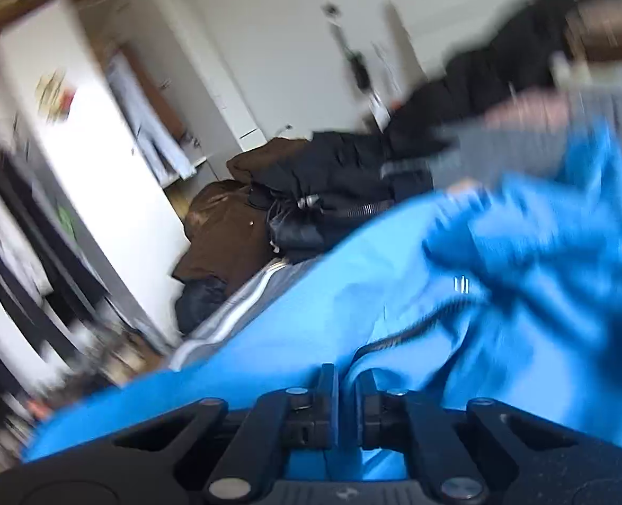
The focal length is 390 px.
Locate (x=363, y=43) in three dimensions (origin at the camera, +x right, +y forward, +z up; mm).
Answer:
(213, 1570, 938)

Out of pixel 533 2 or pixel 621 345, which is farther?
pixel 533 2

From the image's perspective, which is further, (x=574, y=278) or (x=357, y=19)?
(x=357, y=19)

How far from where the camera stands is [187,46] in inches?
62.39

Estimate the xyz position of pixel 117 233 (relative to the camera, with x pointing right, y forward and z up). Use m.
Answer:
(-0.870, 1.623, 0.095)

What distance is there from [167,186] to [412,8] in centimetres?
147.5

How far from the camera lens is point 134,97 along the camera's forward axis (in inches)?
71.84

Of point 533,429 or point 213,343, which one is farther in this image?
point 213,343

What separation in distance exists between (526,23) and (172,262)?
1.67 meters

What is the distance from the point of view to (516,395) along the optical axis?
185 millimetres

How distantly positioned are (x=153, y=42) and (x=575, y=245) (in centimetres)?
211.1

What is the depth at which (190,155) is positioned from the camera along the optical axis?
2000mm

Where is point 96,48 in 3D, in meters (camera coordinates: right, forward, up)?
(-1.252, 1.799, 1.179)

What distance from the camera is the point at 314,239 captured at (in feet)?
2.06

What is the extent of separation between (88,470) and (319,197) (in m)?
0.60

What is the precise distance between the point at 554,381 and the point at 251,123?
7.401ft

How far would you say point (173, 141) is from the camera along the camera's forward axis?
6.304 ft

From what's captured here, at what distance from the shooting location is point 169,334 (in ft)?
5.87

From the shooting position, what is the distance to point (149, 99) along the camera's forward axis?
187.4 centimetres

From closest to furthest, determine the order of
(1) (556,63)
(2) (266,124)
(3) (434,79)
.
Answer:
(1) (556,63), (3) (434,79), (2) (266,124)

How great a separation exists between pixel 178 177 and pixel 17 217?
854 mm

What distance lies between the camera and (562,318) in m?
0.20

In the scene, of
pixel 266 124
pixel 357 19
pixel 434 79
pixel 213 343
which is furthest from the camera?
pixel 266 124
